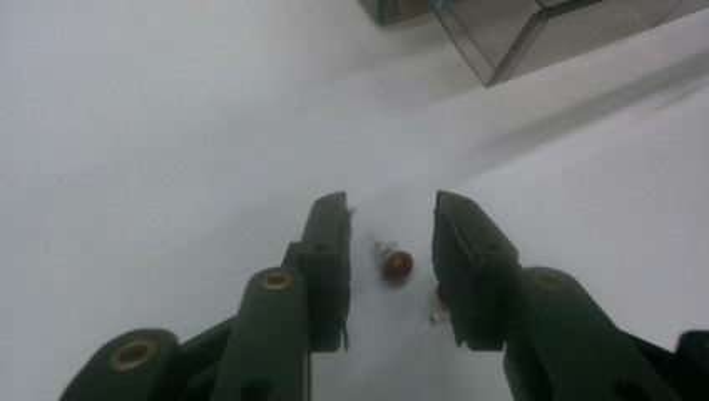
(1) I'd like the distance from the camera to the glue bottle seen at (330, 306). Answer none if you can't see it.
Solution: none
